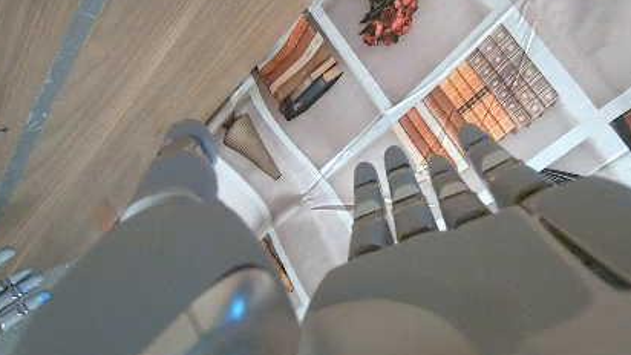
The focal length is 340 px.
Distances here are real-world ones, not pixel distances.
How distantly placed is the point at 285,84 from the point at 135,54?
216 millimetres

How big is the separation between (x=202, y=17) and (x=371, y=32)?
217 millimetres

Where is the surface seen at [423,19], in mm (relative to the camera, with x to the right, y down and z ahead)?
(143, -192, 419)

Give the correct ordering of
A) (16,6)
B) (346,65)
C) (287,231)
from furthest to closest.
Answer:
(287,231) > (346,65) > (16,6)

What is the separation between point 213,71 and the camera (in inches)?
21.01

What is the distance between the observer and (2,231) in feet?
2.112

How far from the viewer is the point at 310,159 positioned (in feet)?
1.881

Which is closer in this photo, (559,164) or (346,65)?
(559,164)

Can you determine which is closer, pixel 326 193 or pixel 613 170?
pixel 613 170

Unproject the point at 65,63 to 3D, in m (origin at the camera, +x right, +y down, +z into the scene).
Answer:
(-0.247, -0.108, 0.376)

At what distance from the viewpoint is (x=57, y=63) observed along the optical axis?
0.371 m

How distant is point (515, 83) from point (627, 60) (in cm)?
10.9

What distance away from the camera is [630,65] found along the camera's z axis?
0.306 m

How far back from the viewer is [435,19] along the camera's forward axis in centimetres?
41.0

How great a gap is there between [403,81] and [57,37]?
1.228 ft

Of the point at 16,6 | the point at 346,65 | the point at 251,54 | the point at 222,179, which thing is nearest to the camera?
the point at 16,6

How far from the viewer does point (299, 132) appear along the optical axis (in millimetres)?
567

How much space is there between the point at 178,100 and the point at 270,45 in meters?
0.163

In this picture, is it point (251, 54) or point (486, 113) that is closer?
point (486, 113)

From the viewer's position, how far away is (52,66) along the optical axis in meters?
0.372

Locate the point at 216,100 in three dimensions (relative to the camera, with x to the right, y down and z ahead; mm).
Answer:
(-169, -128, 625)

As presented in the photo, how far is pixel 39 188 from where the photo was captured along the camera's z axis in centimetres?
58.0

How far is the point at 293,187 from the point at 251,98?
159 millimetres
